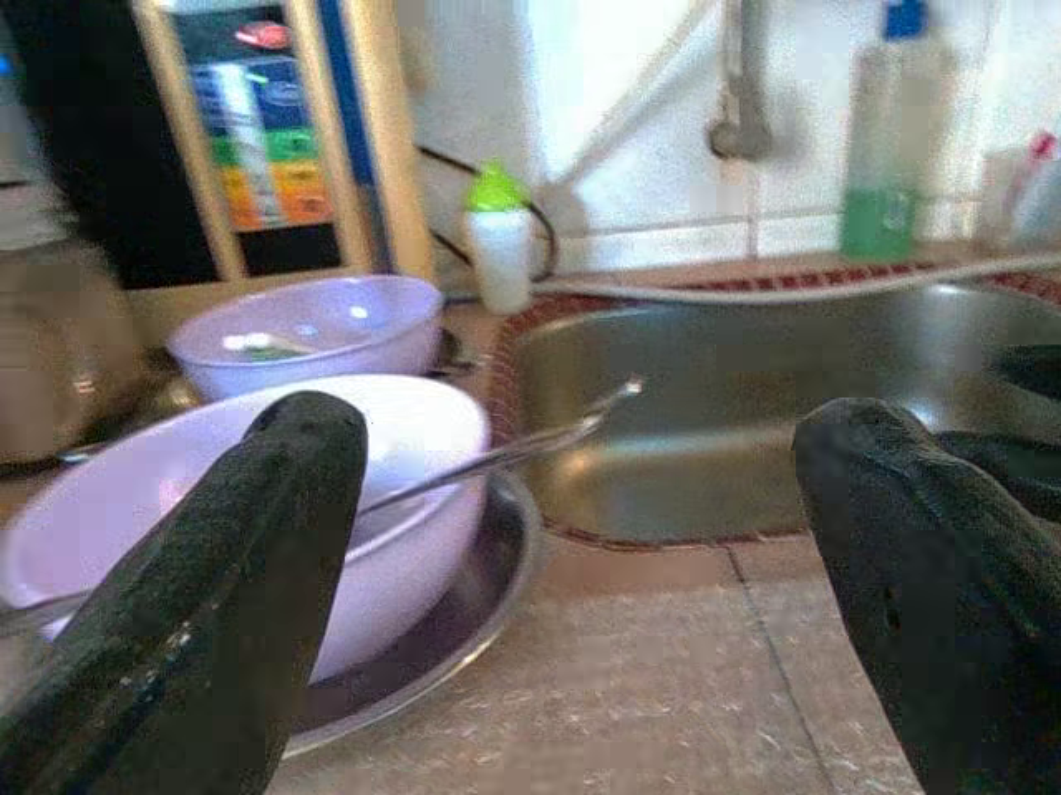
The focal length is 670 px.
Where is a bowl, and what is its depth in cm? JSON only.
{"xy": [358, 323], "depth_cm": 41.5}
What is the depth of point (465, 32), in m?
0.546
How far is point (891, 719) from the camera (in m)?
0.077
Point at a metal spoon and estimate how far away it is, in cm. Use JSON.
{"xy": [35, 616], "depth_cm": 16.0}
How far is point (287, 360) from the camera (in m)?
0.307
